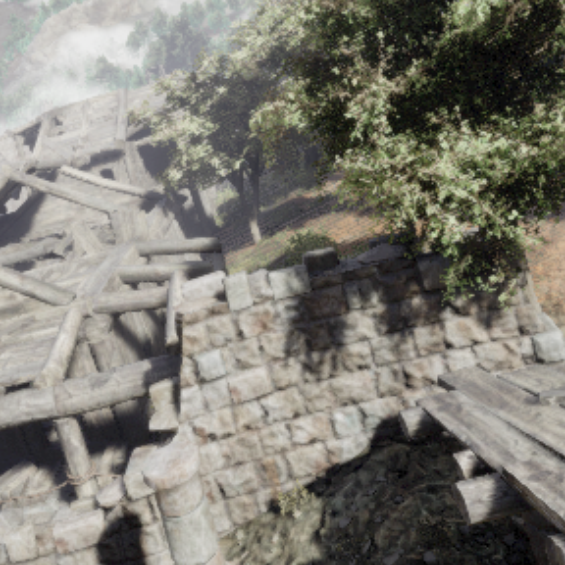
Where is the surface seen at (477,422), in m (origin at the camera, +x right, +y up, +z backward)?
(1.76, -1.22, -6.70)

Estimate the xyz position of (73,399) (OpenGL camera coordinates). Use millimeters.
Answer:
(-3704, -1977, -11240)

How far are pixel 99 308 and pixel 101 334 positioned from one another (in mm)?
536

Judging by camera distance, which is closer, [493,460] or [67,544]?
[493,460]

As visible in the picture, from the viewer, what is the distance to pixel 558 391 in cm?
673

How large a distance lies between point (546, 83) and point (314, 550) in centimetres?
678

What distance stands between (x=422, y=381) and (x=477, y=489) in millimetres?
3973

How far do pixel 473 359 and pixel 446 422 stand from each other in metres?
2.86

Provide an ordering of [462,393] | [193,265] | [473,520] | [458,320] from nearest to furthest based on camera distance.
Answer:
1. [473,520]
2. [462,393]
3. [458,320]
4. [193,265]

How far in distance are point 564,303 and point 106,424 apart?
9067mm

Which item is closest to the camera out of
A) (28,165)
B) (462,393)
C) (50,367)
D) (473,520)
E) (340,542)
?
(473,520)

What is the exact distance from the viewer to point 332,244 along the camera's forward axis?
1951 cm

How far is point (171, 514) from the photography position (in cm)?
669

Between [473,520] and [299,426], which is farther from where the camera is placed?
[299,426]

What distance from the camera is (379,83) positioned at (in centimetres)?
766

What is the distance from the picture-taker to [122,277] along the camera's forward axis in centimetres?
1538

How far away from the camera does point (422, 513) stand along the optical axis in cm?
856

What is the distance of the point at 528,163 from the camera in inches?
311

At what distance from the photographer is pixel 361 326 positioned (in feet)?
30.4

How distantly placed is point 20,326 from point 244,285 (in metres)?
6.19

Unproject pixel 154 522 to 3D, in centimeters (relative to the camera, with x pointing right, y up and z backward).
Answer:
(-189, -326, -959)

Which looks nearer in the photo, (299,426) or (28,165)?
(299,426)

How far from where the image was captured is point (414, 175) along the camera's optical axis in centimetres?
684
